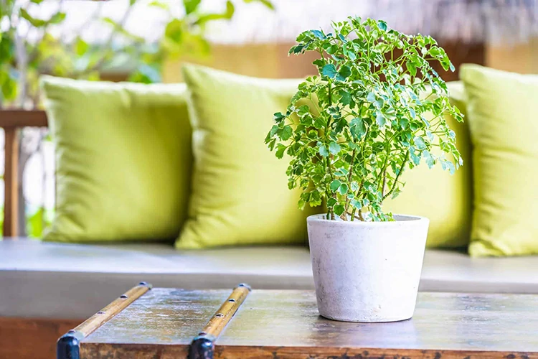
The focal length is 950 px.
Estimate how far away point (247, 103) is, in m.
1.99
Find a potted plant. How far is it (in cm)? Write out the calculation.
Pixel: (364, 161)
Edge pixels: (360, 321), (369, 19)
Apparent size = sqrt((369 - 360)**2 + (321 - 19)**2) = 302 px
Physical size ~ 41.6 cm
Distance from the camera = focal length * physical size / apparent size = 950 * 41.6 / 302 = 130.9 cm
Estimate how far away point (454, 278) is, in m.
1.65
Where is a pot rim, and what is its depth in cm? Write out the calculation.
Pixel: (369, 223)
Edge pixels: (306, 220), (428, 220)
Apparent size = 428 - 306 = 122 px
Physical size ~ 17.7 cm
Distance from the camera = focal length * physical size / apparent size = 950 * 17.7 / 122 = 137.8 cm
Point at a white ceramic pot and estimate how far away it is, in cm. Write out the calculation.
Pixel: (367, 266)
Edge pixels: (313, 271), (422, 263)
Apparent size = sqrt((422 - 313)**2 + (271 - 263)**2) = 109 px
Physical size ~ 15.1 cm
Distance from the camera = focal length * physical size / apparent size = 950 * 15.1 / 109 = 131.6 cm
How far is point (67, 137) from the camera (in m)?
2.06
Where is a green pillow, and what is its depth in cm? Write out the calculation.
Pixel: (239, 163)
Edge pixels: (227, 72), (247, 243)
Apparent size = sqrt((247 - 227)**2 + (243 - 72)**2) = 172 px
Physical size ~ 35.9 cm
Distance from the camera = focal length * physical size / apparent size = 950 * 35.9 / 172 = 198.3 cm
